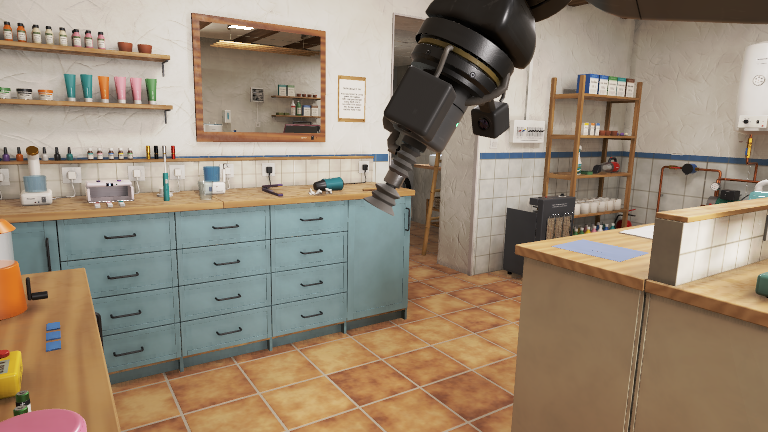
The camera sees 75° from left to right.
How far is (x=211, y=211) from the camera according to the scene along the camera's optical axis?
2504 millimetres

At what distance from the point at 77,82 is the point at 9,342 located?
7.001 ft

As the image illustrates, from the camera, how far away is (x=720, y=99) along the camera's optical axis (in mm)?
4502

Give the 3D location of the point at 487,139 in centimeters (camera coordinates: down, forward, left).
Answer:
(-65.0, 422.5, -87.9)

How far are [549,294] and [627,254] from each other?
283 millimetres

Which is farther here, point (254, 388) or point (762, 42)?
point (762, 42)

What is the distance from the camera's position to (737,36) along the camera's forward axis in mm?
4353

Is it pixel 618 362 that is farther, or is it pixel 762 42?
pixel 762 42

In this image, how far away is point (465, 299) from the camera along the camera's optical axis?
376.8cm

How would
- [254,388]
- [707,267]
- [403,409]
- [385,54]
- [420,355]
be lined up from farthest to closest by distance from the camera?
[385,54] > [420,355] > [254,388] > [403,409] > [707,267]

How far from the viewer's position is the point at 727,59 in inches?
174.45

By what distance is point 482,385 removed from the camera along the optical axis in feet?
8.232

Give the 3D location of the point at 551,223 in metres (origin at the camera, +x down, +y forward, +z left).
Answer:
(0.062, 4.085, -1.375)

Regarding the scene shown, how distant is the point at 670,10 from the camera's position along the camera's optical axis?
28.4 cm

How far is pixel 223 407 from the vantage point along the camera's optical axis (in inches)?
89.00

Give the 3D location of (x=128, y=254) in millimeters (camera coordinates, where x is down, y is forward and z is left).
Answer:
(181, 2336, 1200)

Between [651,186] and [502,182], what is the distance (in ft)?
5.960

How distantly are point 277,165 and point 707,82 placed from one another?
402.4 centimetres

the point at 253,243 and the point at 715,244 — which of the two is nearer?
the point at 715,244

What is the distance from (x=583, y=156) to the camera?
4980 millimetres

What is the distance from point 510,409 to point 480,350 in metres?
0.616

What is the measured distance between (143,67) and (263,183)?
0.921 metres

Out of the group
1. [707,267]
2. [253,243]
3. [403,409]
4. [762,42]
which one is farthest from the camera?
[762,42]
